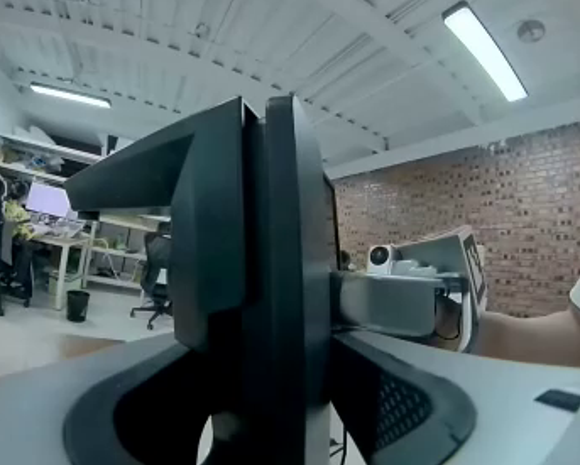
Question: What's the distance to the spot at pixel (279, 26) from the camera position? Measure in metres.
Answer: 1.68

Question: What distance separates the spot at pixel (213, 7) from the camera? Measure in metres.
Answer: 1.49

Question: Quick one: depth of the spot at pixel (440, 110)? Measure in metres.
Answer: 2.51

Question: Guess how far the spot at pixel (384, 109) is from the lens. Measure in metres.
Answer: 2.73

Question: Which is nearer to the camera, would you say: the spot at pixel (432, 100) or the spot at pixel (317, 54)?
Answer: spot at pixel (317, 54)

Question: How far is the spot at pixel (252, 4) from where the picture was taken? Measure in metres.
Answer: 1.46

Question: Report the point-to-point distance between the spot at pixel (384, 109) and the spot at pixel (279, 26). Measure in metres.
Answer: 1.63

